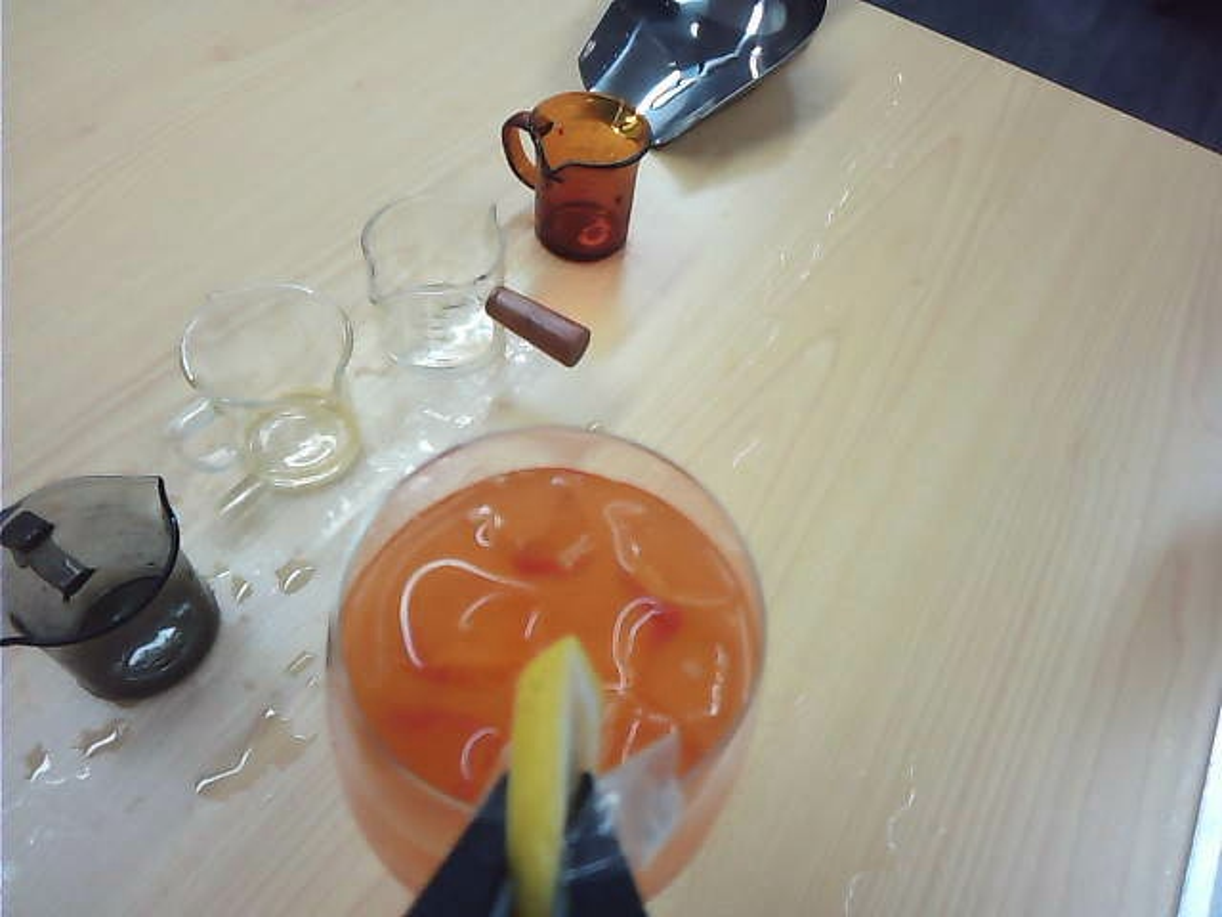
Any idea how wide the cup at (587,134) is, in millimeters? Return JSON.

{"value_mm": 59}

